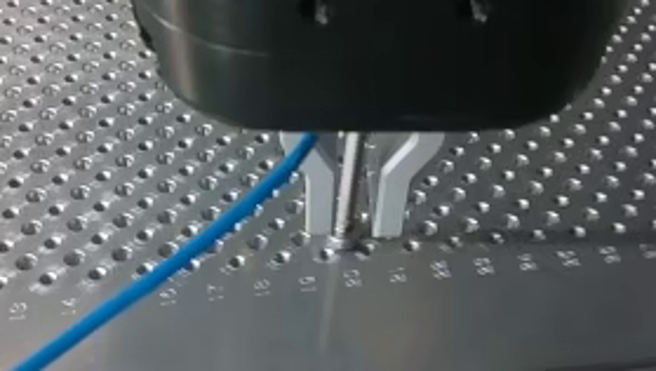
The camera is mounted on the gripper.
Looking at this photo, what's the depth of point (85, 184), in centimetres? 34.0 centimetres.
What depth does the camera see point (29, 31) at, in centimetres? 42.5 centimetres.
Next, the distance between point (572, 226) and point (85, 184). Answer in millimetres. 233 millimetres.
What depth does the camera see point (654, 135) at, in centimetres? 39.5 centimetres.
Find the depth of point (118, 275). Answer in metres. 0.304 metres.
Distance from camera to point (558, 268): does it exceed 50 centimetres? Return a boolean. False
